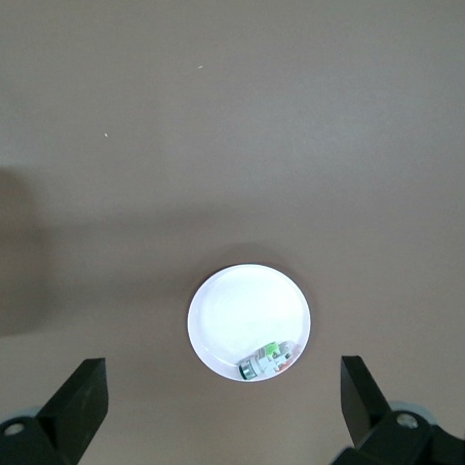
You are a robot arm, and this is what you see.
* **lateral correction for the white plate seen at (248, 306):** right
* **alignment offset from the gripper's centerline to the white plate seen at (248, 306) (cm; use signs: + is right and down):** (1.3, 12.1)
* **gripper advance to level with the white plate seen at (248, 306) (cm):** 42.9
